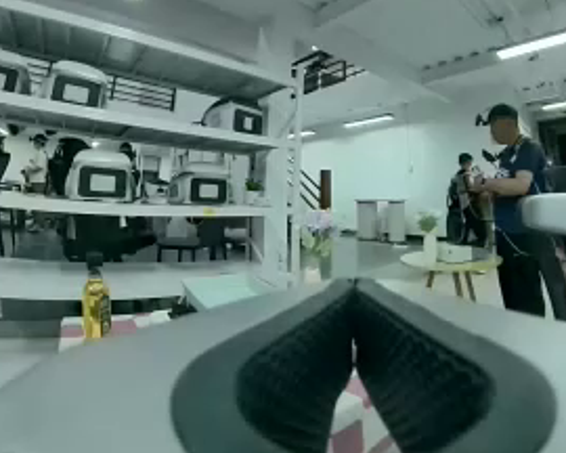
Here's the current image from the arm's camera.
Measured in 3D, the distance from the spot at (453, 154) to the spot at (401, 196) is 115 centimeters.
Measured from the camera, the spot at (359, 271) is 409 centimeters away.
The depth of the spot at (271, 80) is 187 centimeters.
